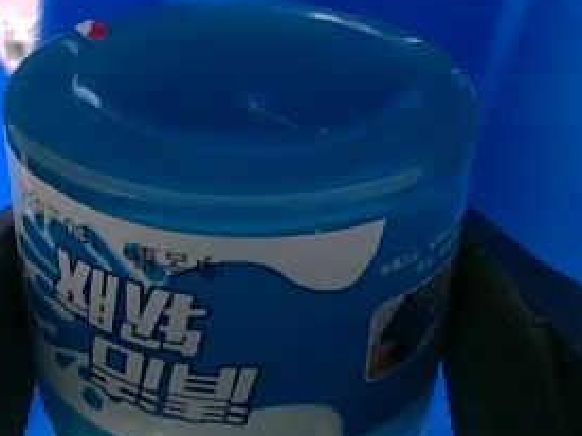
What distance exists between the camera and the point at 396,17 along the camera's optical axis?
7.61 inches

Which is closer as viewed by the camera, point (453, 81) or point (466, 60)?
point (453, 81)

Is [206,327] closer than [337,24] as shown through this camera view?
Yes

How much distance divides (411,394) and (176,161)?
0.138ft

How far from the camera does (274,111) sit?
4.33 inches

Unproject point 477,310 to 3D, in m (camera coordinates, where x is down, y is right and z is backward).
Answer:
(0.012, 0.025, -0.114)

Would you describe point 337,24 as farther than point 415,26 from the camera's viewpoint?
No

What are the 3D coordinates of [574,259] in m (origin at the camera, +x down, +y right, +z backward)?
(0.010, 0.073, -0.216)

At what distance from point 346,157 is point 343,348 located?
0.02 metres

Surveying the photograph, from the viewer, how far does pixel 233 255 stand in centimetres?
9.1

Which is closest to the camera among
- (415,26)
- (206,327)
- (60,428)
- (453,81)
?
(60,428)

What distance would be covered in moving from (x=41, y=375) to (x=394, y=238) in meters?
0.04

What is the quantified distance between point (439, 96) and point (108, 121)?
0.05 metres

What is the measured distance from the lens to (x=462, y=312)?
4.78 inches

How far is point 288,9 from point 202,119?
0.145 feet

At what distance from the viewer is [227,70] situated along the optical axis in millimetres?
120

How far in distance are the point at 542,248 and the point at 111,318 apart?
149 mm

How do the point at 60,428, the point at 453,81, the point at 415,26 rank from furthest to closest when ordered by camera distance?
the point at 415,26, the point at 453,81, the point at 60,428

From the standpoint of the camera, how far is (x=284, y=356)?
9.9 centimetres

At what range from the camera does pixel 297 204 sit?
3.57 inches

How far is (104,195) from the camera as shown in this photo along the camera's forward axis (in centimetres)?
9.0

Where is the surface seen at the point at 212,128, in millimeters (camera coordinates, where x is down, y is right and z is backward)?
(-12, -10, -105)

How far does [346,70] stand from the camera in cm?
12.3
